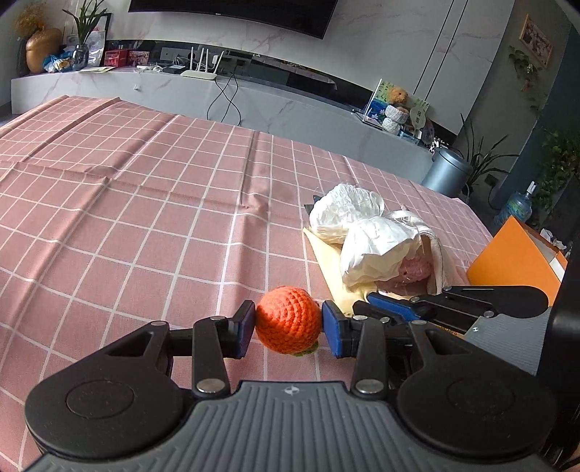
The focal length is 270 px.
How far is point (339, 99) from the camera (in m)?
1.58
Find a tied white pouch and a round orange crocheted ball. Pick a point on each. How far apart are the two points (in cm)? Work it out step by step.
Tied white pouch: at (347, 203), depth ≈ 26.4 cm
Round orange crocheted ball: at (289, 318), depth ≈ 13.3 cm
Offset in the image plane ≈ 9.5 cm
Depth offset = 26.4 - 13.3 = 13.1 cm
Distance = √(offset in the image plane² + depth offset²) = √(9.5² + 13.1²) = 16.2 cm
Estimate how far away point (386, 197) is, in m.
0.46
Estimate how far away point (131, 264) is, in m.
0.20
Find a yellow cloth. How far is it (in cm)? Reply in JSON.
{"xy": [327, 254], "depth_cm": 27.5}
